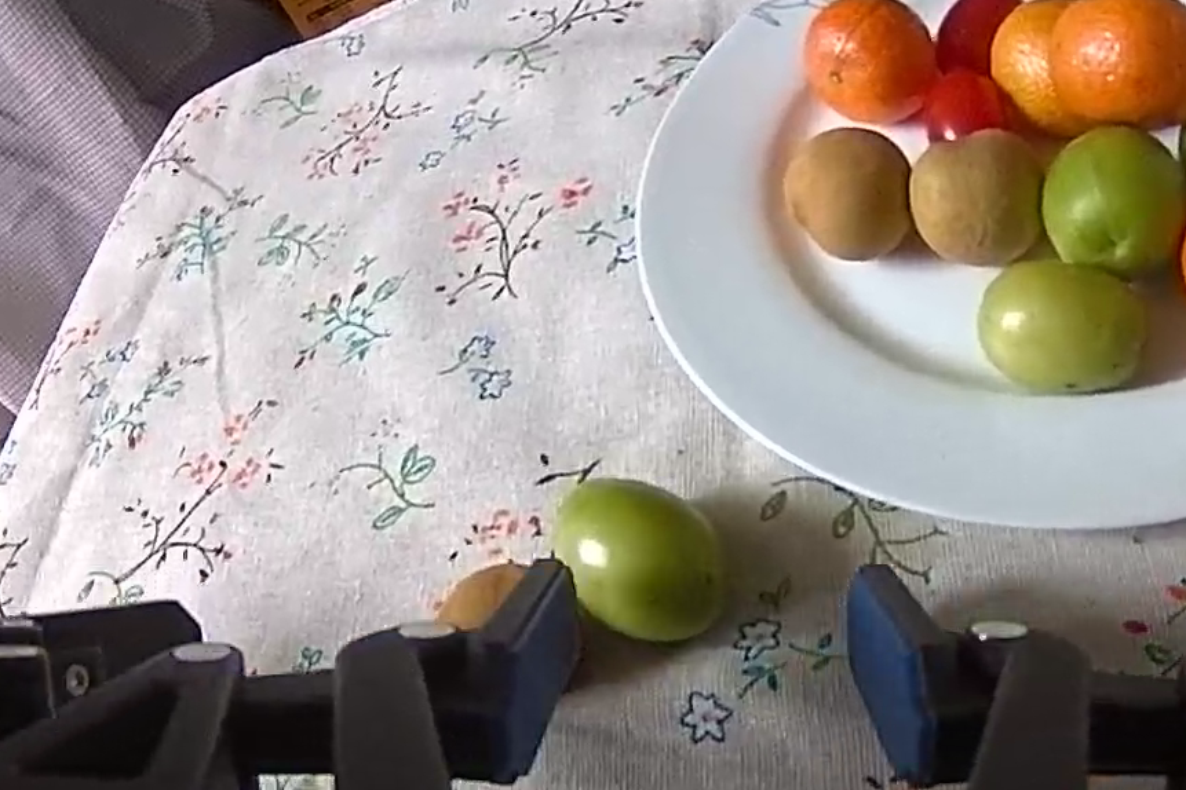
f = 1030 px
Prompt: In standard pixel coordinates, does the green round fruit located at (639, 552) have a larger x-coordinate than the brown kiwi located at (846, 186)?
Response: no

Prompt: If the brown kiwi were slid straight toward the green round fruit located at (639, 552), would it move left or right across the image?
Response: left

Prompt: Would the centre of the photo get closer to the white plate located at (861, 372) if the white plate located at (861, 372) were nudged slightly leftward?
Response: yes

